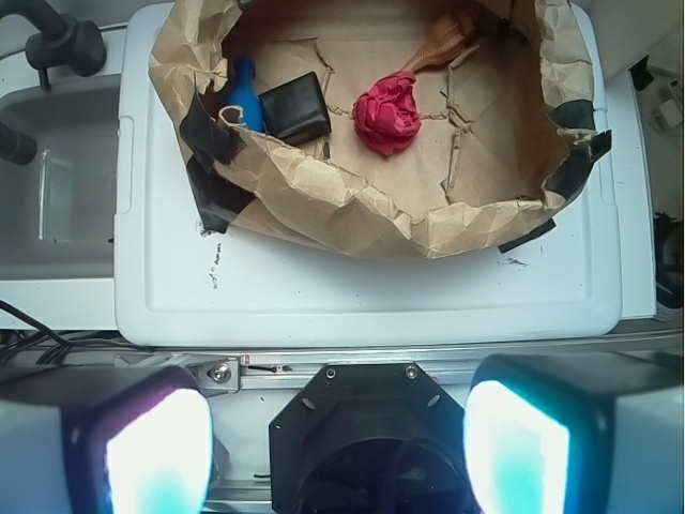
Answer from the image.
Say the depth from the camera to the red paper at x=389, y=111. I'd estimate 24.5 cm.
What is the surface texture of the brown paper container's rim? The rim is crumpled and wrinkled, with uneven edges.
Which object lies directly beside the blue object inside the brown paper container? A black, wallet-like object lies directly beside the blue object.
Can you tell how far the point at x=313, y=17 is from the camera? It's roughly 28.4 cm from the lens.
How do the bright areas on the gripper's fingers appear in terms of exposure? Overexposed, with a cyan and white glow.
